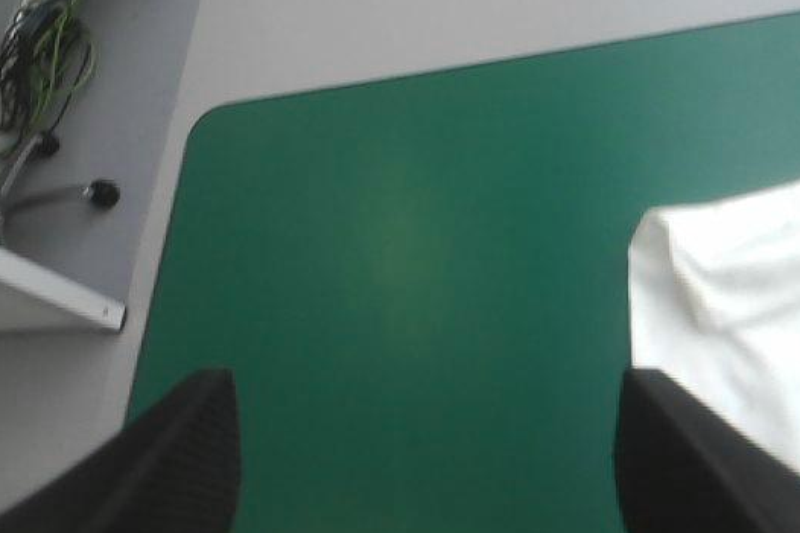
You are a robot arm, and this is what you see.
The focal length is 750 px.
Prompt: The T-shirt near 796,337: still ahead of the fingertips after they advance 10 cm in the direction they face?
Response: Yep

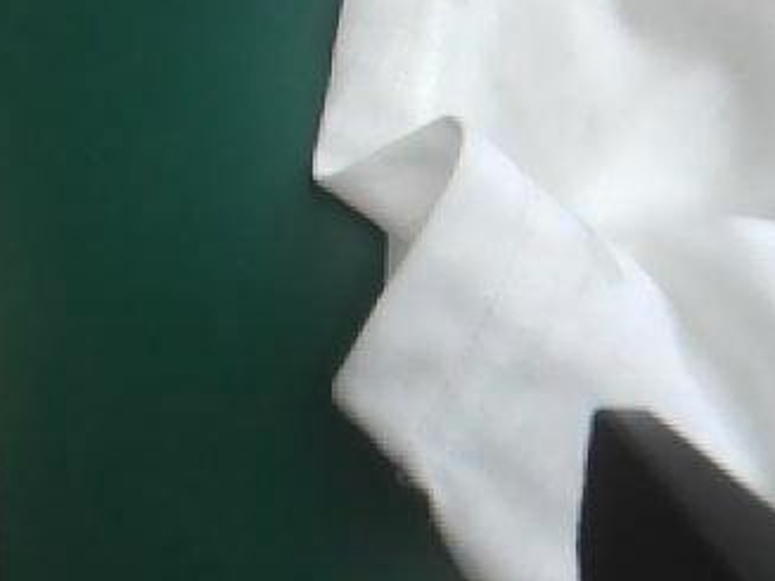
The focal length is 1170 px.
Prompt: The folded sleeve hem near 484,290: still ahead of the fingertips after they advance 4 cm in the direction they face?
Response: Yep

